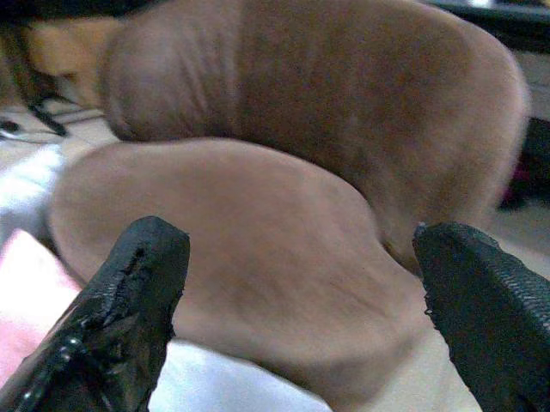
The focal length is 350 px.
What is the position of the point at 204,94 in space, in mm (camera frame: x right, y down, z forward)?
(-172, -266, 852)

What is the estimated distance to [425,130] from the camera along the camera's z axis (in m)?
0.54

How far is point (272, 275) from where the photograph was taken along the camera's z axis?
1.598 ft

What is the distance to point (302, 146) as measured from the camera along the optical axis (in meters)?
0.82

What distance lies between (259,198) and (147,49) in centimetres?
46.0

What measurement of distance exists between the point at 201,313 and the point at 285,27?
2.178ft

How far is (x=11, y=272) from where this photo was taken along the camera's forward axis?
1.738ft

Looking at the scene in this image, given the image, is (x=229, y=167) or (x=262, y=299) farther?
(x=229, y=167)

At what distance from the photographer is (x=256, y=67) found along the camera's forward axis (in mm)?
827

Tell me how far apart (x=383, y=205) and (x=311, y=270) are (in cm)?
19.3

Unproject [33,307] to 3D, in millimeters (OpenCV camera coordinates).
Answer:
(-332, 145, 476)

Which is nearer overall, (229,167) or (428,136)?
(428,136)

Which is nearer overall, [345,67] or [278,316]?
[278,316]

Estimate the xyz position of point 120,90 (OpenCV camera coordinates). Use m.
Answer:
(-0.349, -0.255, 0.782)

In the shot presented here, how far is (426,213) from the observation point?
0.50 metres

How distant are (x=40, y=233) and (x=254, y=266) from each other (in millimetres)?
441

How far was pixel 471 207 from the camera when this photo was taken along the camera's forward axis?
46.4cm

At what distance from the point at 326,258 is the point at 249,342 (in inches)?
6.81

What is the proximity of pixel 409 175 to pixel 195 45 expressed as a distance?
0.59 m

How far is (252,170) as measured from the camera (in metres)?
0.72

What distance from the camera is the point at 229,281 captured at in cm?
47.4
